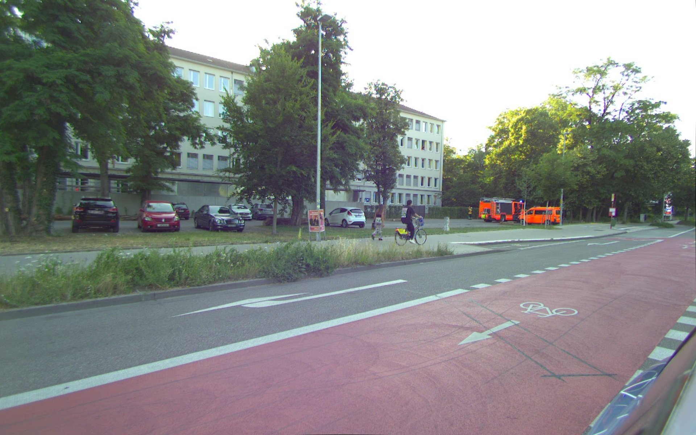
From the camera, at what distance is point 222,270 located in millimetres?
7377

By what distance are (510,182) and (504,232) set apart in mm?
43132

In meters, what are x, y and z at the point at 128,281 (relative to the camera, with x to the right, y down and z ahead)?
(-3.93, 1.21, 6.59)

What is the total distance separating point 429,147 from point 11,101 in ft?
202

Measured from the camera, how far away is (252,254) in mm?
8528

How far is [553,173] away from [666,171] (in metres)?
26.3

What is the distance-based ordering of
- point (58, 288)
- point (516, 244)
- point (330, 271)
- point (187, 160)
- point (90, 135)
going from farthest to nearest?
point (187, 160), point (516, 244), point (90, 135), point (330, 271), point (58, 288)

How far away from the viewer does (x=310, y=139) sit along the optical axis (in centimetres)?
1569

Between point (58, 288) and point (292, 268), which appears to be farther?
point (292, 268)

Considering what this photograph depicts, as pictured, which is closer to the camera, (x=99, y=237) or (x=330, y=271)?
(x=330, y=271)

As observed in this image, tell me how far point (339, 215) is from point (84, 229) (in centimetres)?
1507

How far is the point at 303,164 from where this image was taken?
57.8 ft

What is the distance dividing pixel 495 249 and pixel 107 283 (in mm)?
13037

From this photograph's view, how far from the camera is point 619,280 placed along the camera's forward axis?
809cm

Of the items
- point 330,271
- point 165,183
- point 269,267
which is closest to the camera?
point 269,267

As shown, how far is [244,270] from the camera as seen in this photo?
25.8 feet

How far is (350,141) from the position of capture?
22658mm

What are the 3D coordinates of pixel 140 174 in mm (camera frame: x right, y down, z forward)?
(-17222, -3194, 30584)

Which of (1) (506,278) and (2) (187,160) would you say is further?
(2) (187,160)

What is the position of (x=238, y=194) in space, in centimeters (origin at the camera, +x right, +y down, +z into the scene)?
(-528, -92, 1808)

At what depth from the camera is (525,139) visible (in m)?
56.9

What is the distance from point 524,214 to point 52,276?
1669 inches

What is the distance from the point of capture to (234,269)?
785cm
